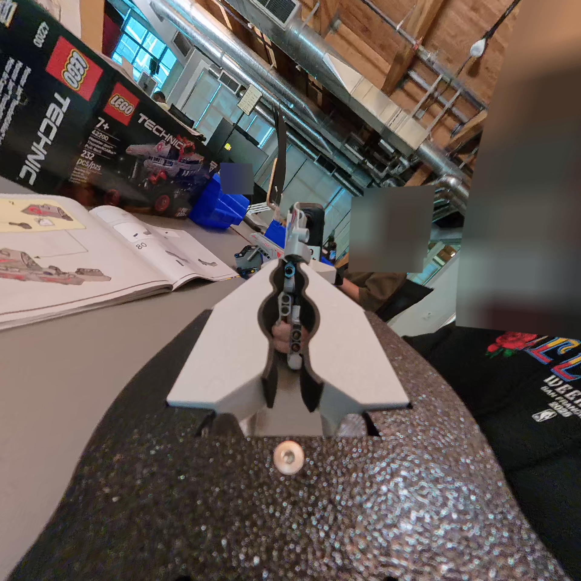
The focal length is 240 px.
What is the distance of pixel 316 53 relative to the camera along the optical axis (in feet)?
9.904

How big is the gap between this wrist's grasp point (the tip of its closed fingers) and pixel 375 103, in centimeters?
399.6

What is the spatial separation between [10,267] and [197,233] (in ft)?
1.149

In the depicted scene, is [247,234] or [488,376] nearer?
[488,376]

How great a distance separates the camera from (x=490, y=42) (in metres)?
2.381

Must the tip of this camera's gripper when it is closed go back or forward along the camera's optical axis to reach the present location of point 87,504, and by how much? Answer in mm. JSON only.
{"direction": "back", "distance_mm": 106}

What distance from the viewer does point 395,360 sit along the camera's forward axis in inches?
3.00

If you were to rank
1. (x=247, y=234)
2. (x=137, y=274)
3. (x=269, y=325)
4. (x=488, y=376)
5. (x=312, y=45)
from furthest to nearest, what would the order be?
(x=312, y=45) > (x=247, y=234) > (x=488, y=376) > (x=137, y=274) > (x=269, y=325)

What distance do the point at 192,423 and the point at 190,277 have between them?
0.235m

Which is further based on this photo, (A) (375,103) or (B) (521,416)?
(A) (375,103)

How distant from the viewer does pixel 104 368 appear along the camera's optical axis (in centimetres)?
14.4

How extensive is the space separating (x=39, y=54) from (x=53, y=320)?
22.3cm

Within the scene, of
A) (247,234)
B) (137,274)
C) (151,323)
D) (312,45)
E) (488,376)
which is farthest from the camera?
(312,45)

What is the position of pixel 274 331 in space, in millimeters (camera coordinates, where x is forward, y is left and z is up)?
(276, 18, -46)

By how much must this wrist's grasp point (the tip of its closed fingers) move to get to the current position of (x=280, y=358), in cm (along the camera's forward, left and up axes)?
(14.0, 1.2, -9.6)

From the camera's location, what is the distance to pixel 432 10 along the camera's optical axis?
2240 mm

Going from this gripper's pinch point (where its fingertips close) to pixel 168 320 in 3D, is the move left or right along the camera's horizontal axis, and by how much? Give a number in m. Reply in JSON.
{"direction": "left", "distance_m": 0.108}

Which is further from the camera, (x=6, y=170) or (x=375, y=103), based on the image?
(x=375, y=103)

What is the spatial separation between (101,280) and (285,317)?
6.51 inches

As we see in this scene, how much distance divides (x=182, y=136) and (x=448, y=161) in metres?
4.006

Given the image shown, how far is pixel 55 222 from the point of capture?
20.5cm

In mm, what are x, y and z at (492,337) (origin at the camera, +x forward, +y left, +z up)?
(310, -256, -60)

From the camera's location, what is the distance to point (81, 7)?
0.942 feet

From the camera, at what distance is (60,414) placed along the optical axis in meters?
0.113

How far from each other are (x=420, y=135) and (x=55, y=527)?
416.3 centimetres

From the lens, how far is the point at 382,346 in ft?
0.265

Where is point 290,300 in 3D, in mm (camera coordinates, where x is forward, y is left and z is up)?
(152, 0, -6)
